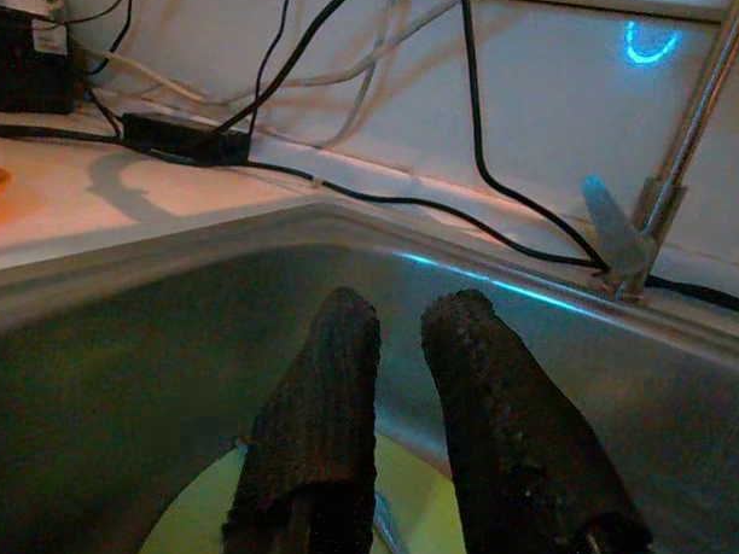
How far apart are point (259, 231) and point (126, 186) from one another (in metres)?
0.13

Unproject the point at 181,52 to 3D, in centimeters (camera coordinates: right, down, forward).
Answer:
(-21.2, -25.4, 54.5)

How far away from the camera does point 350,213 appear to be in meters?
0.43

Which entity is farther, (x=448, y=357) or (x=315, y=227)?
(x=315, y=227)

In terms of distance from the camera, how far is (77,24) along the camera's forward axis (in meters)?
0.61

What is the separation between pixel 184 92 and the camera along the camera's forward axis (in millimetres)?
554

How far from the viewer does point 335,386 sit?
70 mm

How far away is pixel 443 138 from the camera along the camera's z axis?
444mm

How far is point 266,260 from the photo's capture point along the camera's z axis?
1.110 ft

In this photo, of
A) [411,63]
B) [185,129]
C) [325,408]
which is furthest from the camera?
[185,129]

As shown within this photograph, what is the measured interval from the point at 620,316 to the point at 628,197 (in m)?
0.11

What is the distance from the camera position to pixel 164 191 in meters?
0.40

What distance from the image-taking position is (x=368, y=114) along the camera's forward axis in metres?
0.47

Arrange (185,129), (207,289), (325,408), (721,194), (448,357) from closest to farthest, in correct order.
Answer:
(325,408) < (448,357) < (207,289) < (721,194) < (185,129)

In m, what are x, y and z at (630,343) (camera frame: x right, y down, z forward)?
(0.178, 0.045, 0.327)

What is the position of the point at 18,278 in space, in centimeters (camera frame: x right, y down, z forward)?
(-16.5, 0.1, 22.8)

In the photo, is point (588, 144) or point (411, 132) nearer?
point (588, 144)

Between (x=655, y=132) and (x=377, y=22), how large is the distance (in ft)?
0.83

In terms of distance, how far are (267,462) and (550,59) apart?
1.320 ft

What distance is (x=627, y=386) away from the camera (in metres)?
0.33

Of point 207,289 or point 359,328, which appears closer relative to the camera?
point 359,328

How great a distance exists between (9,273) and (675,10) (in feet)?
1.44

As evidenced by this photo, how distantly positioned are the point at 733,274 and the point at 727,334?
72 millimetres
